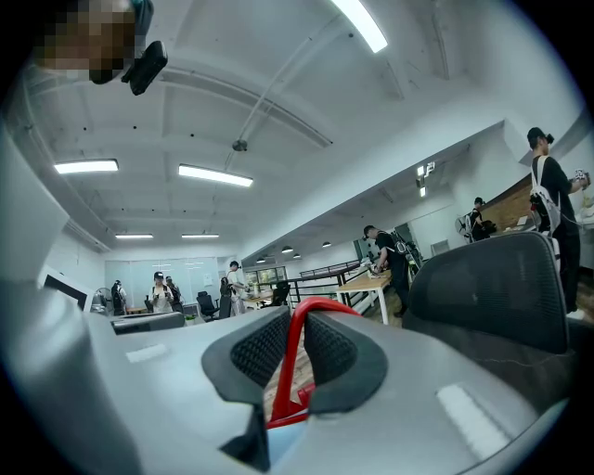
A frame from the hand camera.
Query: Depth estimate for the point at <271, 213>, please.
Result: 158.2 in from the camera.
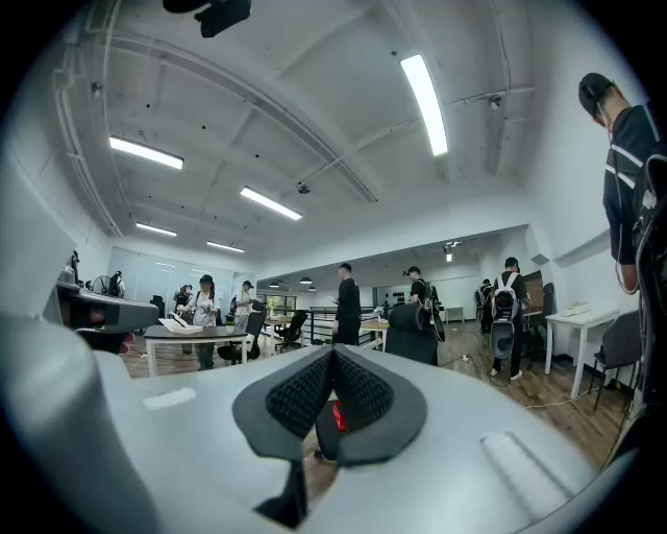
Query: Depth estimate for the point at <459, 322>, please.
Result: 208.2 in from the camera.
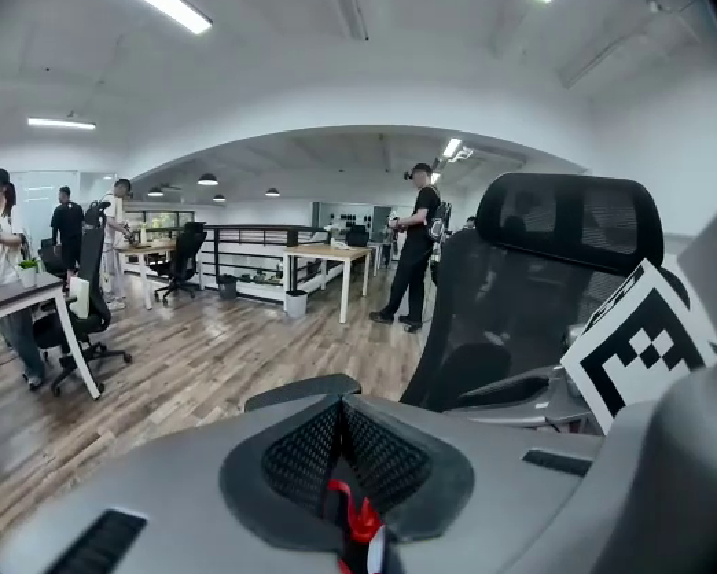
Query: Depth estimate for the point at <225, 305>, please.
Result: 89.3 in from the camera.
